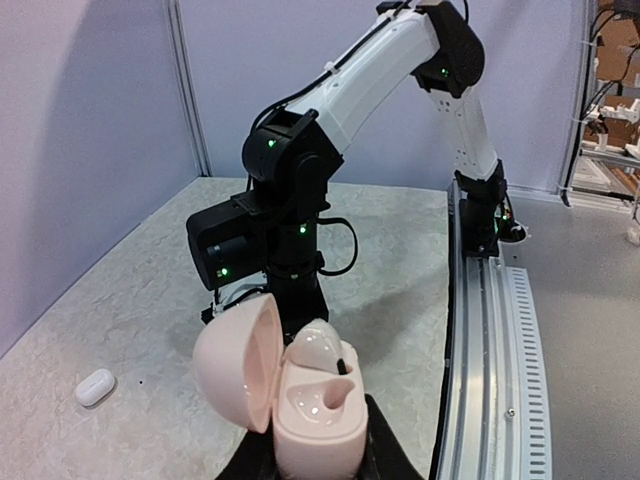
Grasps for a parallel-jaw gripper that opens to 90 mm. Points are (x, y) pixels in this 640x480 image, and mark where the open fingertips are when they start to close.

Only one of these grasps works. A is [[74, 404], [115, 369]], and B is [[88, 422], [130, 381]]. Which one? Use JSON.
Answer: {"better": "A", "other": "misses"}

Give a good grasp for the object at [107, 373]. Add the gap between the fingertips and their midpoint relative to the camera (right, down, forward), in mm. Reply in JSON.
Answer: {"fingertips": [[80, 412], [120, 372]], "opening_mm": 86, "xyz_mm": [-301, 218, 370]}

